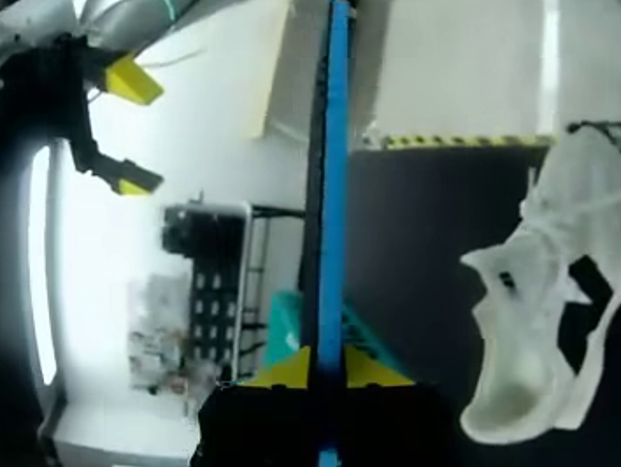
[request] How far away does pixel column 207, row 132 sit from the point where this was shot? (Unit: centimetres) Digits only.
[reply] 291.5
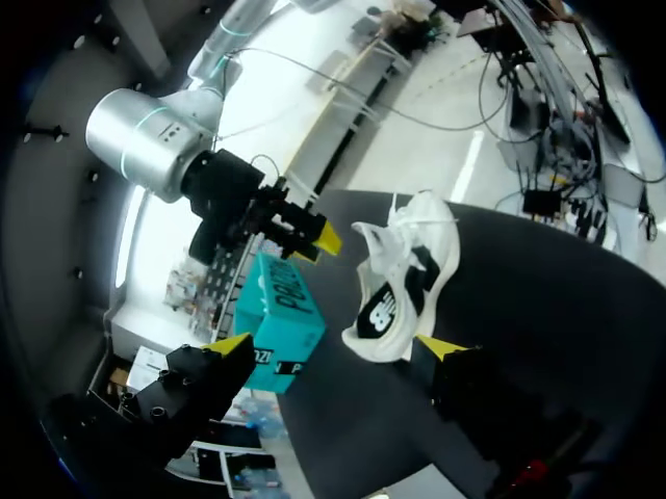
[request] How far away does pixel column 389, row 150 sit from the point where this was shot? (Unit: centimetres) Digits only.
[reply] 212.4
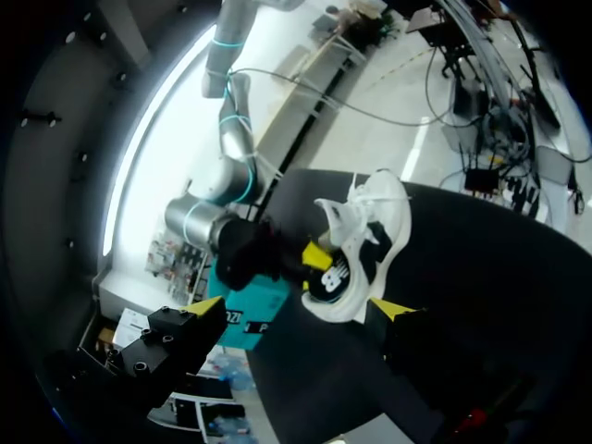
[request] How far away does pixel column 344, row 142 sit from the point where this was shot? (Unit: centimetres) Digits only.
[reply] 209.4
